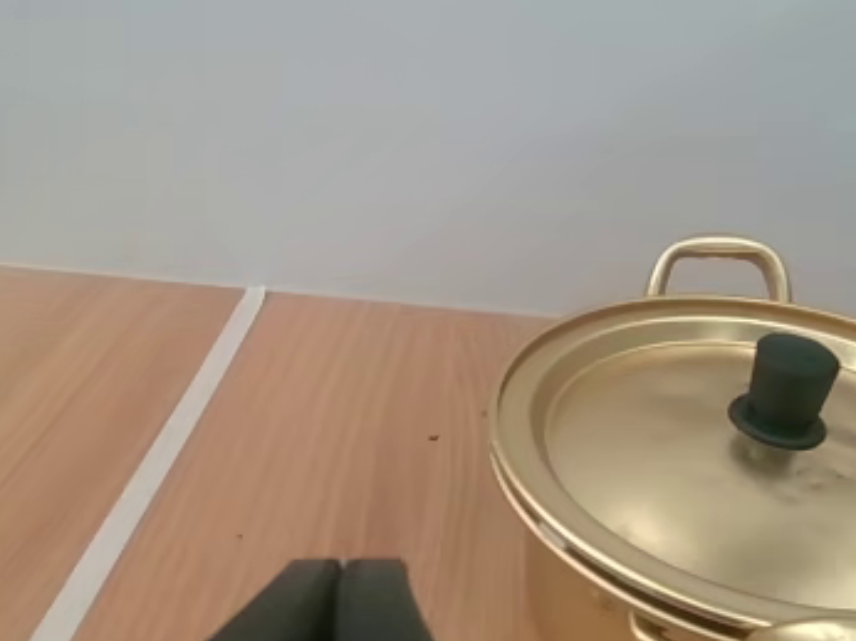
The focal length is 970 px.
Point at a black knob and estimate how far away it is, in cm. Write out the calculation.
Pixel: (787, 387)
Edge pixels: (767, 443), (813, 341)
Size in the image = √((813 - 767)² + (443 - 341)²) = 112 px
Physical size ≈ 3.2 cm
Distance from the camera = focal length · physical size / size in the image = 970 · 3.2 / 112 = 27.7 cm
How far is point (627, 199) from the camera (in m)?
0.460
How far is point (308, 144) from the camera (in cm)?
46.0
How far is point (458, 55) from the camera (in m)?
0.431
